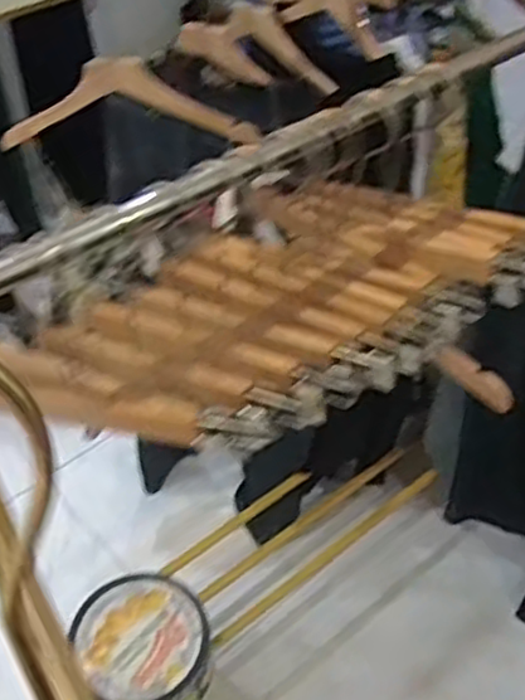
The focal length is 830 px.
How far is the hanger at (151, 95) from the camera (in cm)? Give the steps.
Edge pixels: (0, 139), (262, 134)
True size ≈ 35.8 cm
Apparent size = √((262 - 0)² + (139 - 134)²) = 262 px
Distance from the camera = focal length · true size / apparent size = 830 · 35.8 / 262 = 113.4 cm
